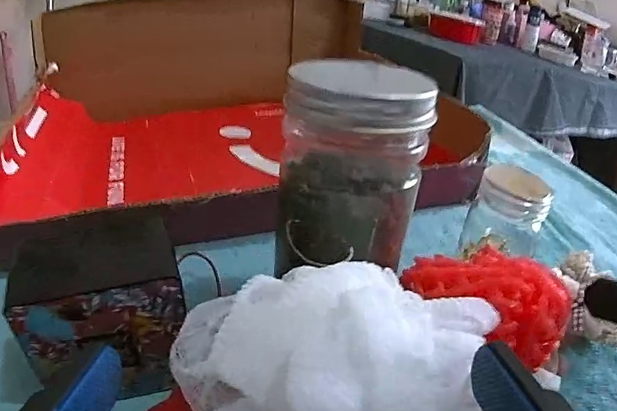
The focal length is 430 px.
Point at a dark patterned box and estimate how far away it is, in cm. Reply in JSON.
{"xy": [107, 285], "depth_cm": 13.6}
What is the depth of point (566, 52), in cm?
112.1
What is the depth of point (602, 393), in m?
0.171
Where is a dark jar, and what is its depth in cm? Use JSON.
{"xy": [357, 119], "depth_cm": 13.4}
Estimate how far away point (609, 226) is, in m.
0.320
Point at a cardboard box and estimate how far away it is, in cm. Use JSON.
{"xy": [146, 57], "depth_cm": 41.8}
